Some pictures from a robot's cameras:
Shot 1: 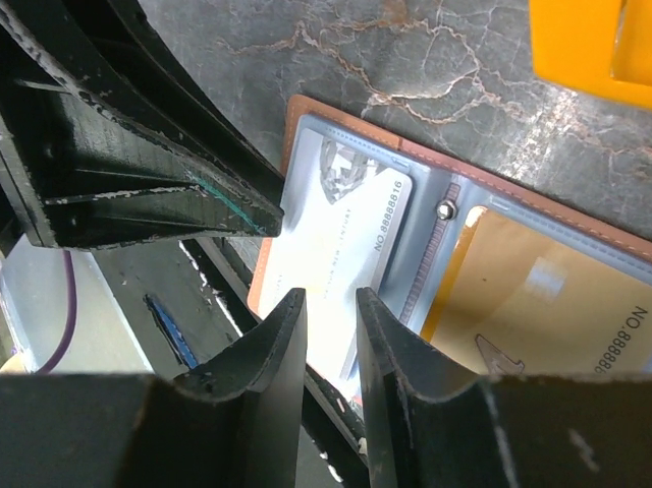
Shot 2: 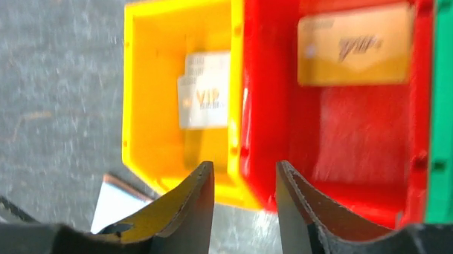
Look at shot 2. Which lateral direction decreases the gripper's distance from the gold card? right
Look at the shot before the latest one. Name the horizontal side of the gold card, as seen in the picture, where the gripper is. left
